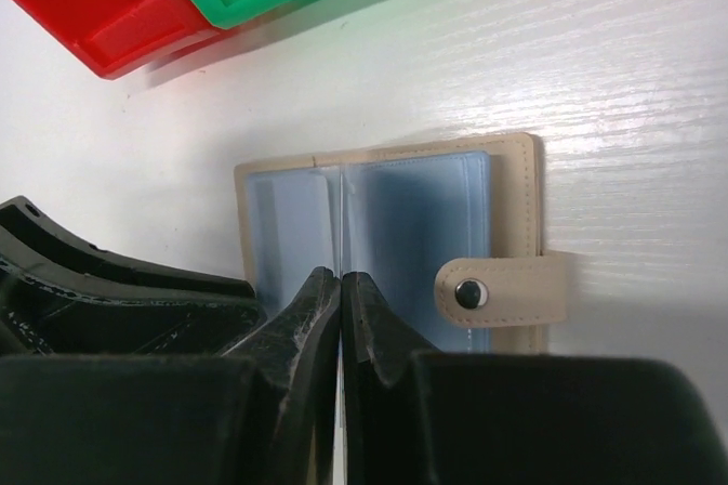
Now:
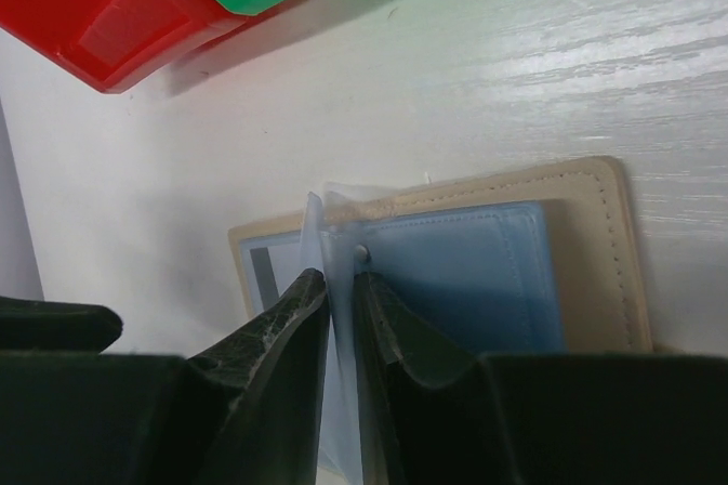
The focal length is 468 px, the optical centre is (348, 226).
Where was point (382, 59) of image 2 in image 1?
[334, 51]
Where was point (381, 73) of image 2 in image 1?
[333, 60]
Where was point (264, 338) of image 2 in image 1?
on the gripper
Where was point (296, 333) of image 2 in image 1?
on the gripper
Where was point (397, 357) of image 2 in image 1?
on the gripper
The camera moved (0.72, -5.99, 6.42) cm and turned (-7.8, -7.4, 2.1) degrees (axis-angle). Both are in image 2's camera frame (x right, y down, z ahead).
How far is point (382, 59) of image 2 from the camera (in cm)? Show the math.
In image 1: (334, 51)
Lens distortion: small
Corrected for the turn = (334, 51) rotated by (7.8, 7.4, -2.1) degrees = (388, -27)
Parallax in y = -27 - 59 = -86 px
Pixels from centre = -27 - 226 = -253 px
Depth = (focal length × move down - pixels from centre × move ahead) / parallax = (468 × (-5.99) - (-253) × 6.42) / (-86) = (-2803.32 - (-1624.26)) / (-86) = -1179.06 / (-86) = 13.7 cm
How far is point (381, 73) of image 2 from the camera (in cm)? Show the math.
In image 1: (333, 60)
Lens distortion: small
Corrected for the turn = (333, 60) rotated by (7.8, 7.4, -2.1) degrees = (387, -17)
Parallax in y = -17 - 73 = -90 px
Pixels from centre = -17 - 226 = -243 px
Depth = (focal length × move down - pixels from centre × move ahead) / parallax = (468 × (-5.99) - (-243) × 6.42) / (-90) = (-2803.32 - (-1560.06)) / (-90) = -1243.26 / (-90) = 13.8 cm
